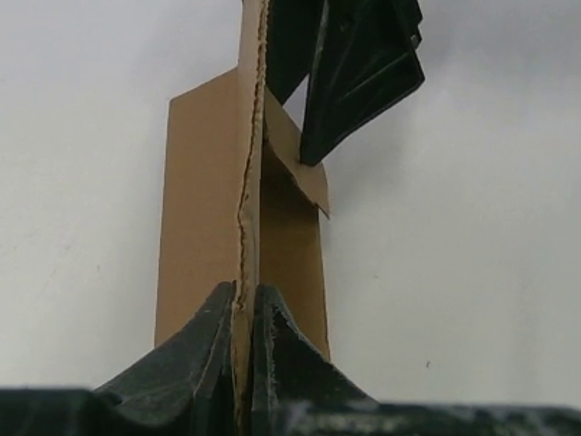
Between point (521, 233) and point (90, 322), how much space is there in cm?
29.3

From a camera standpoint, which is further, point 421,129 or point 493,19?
point 493,19

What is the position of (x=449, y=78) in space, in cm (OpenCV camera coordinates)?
(12.9, -11.4, 46.8)

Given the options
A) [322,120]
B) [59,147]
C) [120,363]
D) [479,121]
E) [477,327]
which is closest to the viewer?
[322,120]

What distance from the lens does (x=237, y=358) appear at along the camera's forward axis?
107 mm

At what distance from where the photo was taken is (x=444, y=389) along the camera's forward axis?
0.34 metres

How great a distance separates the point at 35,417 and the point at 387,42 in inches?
11.66

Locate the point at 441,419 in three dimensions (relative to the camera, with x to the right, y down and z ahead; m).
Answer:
(0.009, 0.012, 0.034)

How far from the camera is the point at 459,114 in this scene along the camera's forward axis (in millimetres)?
448

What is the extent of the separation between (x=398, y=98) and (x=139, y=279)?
193 millimetres

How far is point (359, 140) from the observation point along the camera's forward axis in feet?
1.40

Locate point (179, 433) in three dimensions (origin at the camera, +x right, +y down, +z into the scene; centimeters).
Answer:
(-1.0, 2.0, 5.0)

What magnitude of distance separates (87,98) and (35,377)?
0.22 metres

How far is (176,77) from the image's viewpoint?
448 millimetres

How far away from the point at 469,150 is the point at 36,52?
1.155 ft

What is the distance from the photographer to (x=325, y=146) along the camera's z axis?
0.31 metres

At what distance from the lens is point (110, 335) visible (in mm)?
336

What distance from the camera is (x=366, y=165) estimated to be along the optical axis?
0.42 m

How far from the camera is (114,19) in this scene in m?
0.48

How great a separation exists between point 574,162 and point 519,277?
11.6 cm

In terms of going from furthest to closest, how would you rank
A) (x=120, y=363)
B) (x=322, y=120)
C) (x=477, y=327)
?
(x=477, y=327) → (x=120, y=363) → (x=322, y=120)

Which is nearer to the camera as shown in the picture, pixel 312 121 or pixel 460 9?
pixel 312 121

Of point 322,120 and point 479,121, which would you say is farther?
point 479,121
